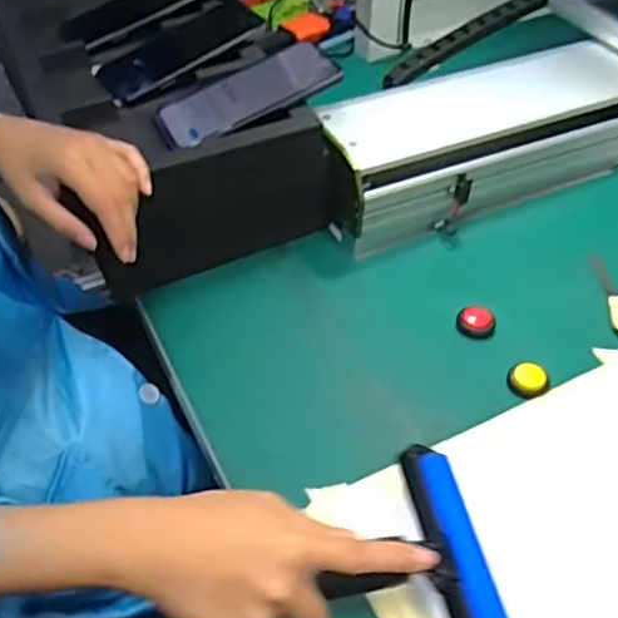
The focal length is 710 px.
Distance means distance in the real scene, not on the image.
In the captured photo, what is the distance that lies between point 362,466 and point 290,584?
0.542ft

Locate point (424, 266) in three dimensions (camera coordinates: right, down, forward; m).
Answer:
(0.106, -0.039, 0.664)

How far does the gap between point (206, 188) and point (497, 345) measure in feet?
0.911

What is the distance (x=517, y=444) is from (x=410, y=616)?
159 millimetres

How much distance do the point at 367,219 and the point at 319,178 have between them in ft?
0.191

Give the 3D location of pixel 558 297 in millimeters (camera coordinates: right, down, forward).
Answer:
(218, -9, 637)

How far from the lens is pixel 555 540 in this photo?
1.625ft

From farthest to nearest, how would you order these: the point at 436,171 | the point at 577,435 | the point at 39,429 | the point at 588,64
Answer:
the point at 588,64 → the point at 436,171 → the point at 39,429 → the point at 577,435

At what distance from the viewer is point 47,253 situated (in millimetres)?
1123

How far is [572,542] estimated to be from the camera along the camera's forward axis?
0.495 metres

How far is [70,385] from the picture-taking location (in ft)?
2.038

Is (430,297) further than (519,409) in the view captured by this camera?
Yes

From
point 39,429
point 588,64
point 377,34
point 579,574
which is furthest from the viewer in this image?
point 377,34

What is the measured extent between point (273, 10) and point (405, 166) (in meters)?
0.508

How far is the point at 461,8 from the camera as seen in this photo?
96.7 cm

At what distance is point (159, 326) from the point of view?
24.34 inches

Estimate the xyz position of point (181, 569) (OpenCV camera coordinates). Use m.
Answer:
(-0.066, 0.135, 0.362)

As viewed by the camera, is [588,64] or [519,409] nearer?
[519,409]

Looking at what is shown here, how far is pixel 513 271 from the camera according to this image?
658 millimetres

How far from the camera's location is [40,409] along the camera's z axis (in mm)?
601

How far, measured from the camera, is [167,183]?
1.887ft

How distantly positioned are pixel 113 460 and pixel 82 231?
207mm

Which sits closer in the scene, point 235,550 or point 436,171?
point 235,550
